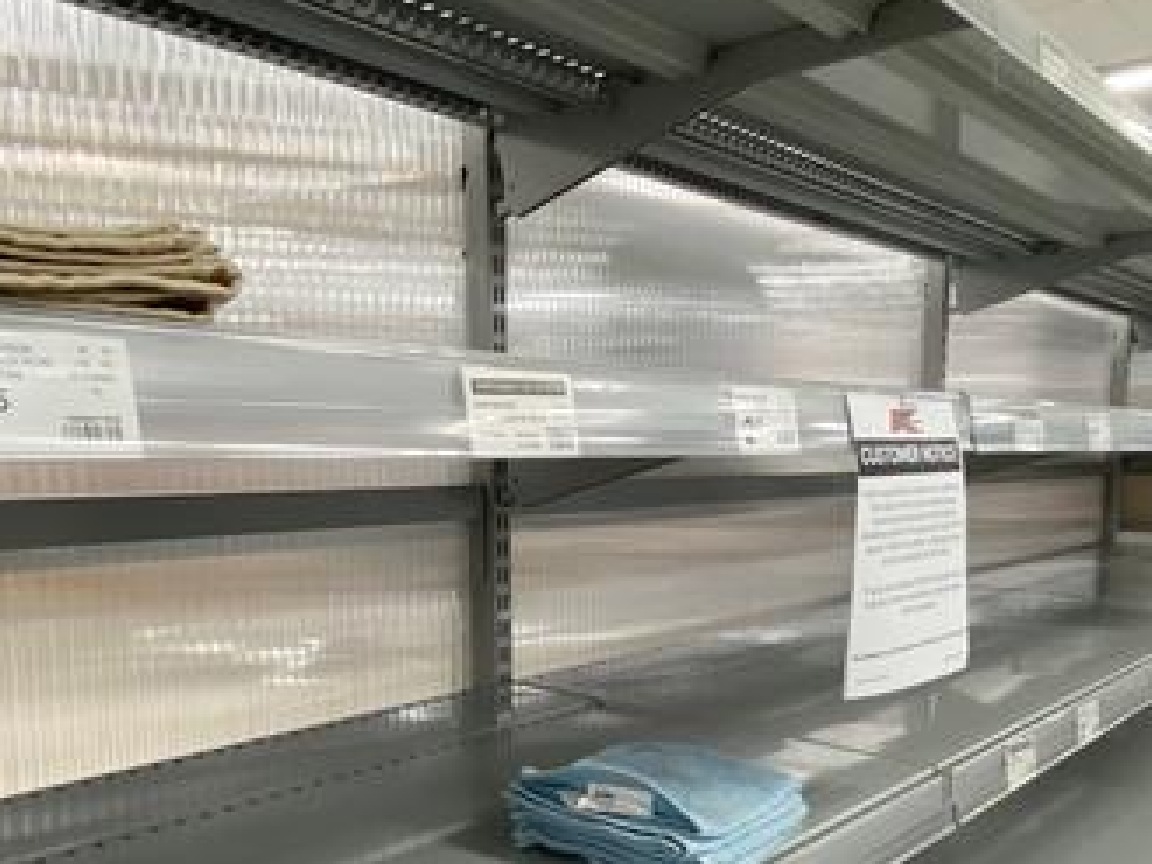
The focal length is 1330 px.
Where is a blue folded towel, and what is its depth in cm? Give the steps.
Position in the image: (660, 813)
Endpoints: (509, 806), (803, 816)
Size in the image = √((803 - 509)² + (816 - 806)²) = 294 px
Actual size ≈ 24.5 cm
Distance from the camera = focal length × actual size / size in the image = 1330 × 24.5 / 294 = 110.8 cm
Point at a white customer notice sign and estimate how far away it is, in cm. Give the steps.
Position in the image: (908, 543)
Endpoints: (905, 687), (908, 397)
Size in the image = √((908 - 905)² + (687 - 397)²) = 290 px
Actual size ≈ 28.1 cm
Distance from the camera = focal length × actual size / size in the image = 1330 × 28.1 / 290 = 128.9 cm
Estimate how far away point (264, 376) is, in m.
0.755
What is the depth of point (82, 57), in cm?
118.5
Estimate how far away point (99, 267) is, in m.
0.759
